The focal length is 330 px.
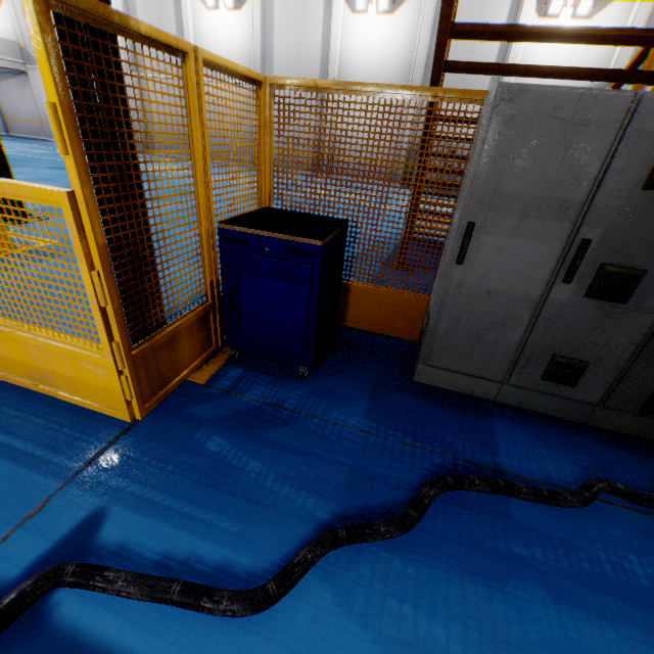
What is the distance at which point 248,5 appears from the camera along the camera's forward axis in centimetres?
1593

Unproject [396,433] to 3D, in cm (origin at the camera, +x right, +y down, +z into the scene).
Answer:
(51, 79, 240)

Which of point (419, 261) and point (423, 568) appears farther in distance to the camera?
point (419, 261)

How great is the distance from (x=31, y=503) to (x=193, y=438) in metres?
0.84

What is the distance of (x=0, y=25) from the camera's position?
20.1 metres

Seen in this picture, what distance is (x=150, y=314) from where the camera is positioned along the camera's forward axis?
220 cm

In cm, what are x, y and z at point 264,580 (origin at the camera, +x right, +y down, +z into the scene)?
(-30, 120, 154)

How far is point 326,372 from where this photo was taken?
2959 mm

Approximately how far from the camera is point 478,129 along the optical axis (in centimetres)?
229

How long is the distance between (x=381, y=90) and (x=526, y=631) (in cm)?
351

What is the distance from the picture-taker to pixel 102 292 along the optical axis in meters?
1.80

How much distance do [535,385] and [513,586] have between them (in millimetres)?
1496

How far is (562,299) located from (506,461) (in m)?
1.19

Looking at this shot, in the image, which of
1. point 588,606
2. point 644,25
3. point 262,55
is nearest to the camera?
point 588,606

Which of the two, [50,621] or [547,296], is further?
[547,296]

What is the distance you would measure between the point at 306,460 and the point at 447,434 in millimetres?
1080

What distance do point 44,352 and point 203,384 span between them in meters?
1.06

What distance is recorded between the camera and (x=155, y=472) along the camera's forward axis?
77.3 inches

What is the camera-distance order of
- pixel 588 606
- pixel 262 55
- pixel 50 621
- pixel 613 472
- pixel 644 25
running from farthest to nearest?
pixel 262 55
pixel 644 25
pixel 613 472
pixel 588 606
pixel 50 621

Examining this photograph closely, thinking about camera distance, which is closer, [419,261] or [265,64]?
[419,261]

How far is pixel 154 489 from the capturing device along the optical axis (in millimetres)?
1870

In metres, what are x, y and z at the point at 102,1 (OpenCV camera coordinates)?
(-1.08, -1.57, 1.58)

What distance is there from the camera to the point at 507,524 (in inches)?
74.2
